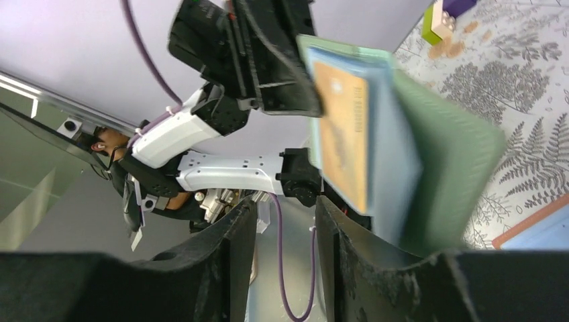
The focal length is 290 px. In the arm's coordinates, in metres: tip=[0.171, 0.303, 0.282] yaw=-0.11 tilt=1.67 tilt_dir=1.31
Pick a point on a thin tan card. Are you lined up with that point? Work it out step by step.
Thin tan card: pixel (342, 88)
Going straight down, the gripper lands at: (561, 318)
Offset right in the picture ≈ 0.050 m (measured parallel to the ground, though from here the point appears left of the landing spot)
Offset up in the picture ≈ 0.044 m
Picture right, in the arm's axes = (cos(yaw), sin(yaw)) = (cos(-0.11), sin(-0.11)) = (0.994, -0.110)
Picture up, in the arm's axes = (-sin(yaw), cos(yaw)) = (0.110, 0.994)
Move = offset right × picture right + offset up × picture up = 0.050 × (0.994, -0.110) + 0.044 × (0.110, 0.994) = (0.055, 0.038) m
Target = tip + move = (0.171, 0.303) + (0.055, 0.038) = (0.226, 0.341) m
Distance to move = √(0.055² + 0.038²) = 0.067 m
Lined up (within 0.02 m)? 0.067 ≥ 0.02, so no
